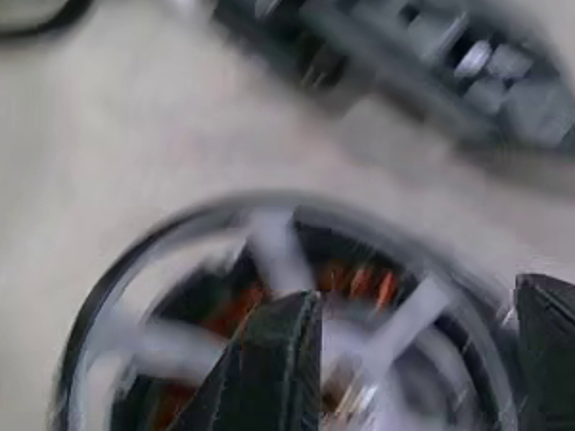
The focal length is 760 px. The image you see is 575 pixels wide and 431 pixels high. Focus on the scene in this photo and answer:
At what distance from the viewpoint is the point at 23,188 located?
0.213 metres

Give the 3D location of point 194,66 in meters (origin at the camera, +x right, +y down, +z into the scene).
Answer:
(-0.028, -0.046, 0.238)

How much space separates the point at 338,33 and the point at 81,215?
0.084 meters

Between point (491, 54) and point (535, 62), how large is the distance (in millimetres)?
12

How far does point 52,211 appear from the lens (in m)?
0.209

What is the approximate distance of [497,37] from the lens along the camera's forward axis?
0.192 meters

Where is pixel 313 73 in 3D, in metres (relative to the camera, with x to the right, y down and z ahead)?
(0.008, -0.041, 0.223)

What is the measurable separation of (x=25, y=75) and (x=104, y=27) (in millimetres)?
29

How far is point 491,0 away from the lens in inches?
7.74

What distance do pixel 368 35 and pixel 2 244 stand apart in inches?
4.34

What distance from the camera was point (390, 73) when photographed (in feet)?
0.672

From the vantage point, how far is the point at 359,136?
0.225 m

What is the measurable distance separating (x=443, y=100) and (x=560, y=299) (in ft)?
0.403

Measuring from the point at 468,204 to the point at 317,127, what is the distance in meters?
0.050

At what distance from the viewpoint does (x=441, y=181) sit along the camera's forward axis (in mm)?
217

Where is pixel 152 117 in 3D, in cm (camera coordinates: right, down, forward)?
(-3.9, -2.8, 22.7)

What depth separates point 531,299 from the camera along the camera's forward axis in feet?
0.299

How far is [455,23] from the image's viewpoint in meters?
0.192
